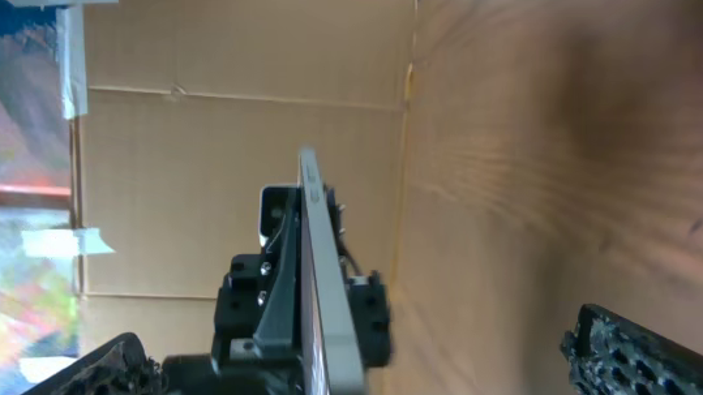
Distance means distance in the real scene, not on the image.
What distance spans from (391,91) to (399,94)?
1.5 cm

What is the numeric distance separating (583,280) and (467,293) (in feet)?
0.664

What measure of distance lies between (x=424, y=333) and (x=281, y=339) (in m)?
0.468

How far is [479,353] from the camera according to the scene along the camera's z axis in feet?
1.465

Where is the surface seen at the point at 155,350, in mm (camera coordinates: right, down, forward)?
(-386, 301, 822)

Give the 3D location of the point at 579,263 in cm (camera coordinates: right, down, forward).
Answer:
(15.9, 4.6, 29.6)

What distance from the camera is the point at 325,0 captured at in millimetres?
740

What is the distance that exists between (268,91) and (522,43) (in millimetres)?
479

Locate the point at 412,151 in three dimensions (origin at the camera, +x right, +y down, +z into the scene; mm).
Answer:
(107, -80, 745)

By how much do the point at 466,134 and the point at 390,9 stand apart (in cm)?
35.8

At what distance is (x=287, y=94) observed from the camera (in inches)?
29.87

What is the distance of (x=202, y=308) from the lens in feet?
2.667

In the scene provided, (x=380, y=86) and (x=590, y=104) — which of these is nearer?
(x=590, y=104)

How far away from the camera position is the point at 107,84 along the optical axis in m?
0.734

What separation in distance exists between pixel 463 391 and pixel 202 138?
585 mm

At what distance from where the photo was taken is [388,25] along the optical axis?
756 mm

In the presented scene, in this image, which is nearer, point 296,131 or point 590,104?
point 590,104

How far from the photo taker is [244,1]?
2.396 feet

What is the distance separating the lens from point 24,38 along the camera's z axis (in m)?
0.715

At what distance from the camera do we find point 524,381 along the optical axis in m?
0.358

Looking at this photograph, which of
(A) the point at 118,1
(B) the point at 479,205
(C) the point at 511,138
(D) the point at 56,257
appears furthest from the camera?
(D) the point at 56,257

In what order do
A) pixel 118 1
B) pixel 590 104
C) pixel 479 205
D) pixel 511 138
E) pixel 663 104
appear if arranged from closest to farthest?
pixel 663 104 < pixel 590 104 < pixel 511 138 < pixel 479 205 < pixel 118 1

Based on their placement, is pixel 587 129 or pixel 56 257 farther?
pixel 56 257
